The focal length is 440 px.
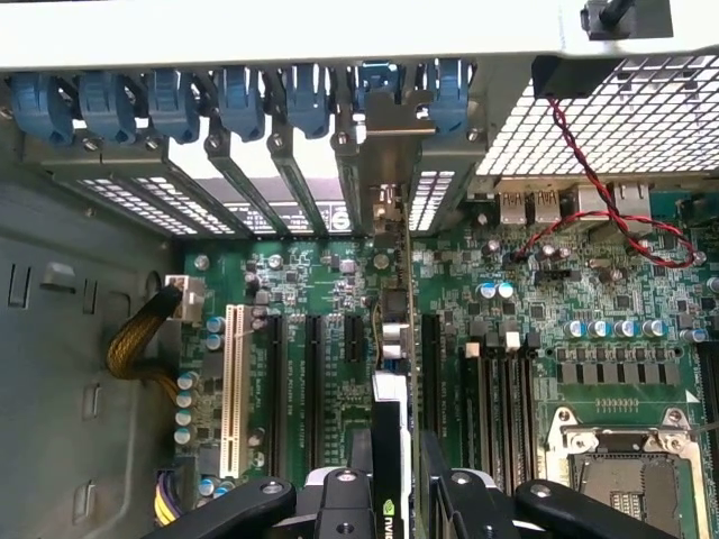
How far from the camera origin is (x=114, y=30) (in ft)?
0.33

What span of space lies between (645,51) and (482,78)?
0.04 metres

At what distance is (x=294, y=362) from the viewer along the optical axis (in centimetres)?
23.7

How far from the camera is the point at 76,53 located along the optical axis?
0.329ft

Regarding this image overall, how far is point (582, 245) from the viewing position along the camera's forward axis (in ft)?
0.79

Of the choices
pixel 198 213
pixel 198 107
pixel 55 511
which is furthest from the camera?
pixel 198 213

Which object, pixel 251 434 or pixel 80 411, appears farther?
pixel 251 434

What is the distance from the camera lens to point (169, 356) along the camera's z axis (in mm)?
234

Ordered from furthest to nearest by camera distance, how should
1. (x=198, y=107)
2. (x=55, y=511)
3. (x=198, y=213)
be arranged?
(x=198, y=213), (x=55, y=511), (x=198, y=107)

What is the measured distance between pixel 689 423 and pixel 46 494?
28.8cm

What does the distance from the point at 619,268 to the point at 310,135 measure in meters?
0.19

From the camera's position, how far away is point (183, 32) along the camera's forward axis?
100mm

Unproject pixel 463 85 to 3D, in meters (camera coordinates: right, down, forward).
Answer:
(0.029, -0.053, 0.123)

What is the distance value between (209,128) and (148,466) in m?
0.17

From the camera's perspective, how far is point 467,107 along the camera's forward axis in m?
0.14

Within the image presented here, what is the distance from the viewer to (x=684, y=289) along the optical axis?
235 millimetres

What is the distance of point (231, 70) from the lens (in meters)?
0.12

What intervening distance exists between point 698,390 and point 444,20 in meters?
0.23

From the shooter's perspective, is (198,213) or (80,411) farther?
(198,213)

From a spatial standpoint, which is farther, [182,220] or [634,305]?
[634,305]

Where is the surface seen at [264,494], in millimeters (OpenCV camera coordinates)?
(-21, 49, 99)

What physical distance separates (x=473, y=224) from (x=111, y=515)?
0.22 meters

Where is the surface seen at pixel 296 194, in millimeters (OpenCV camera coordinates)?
(-25, -32, 178)
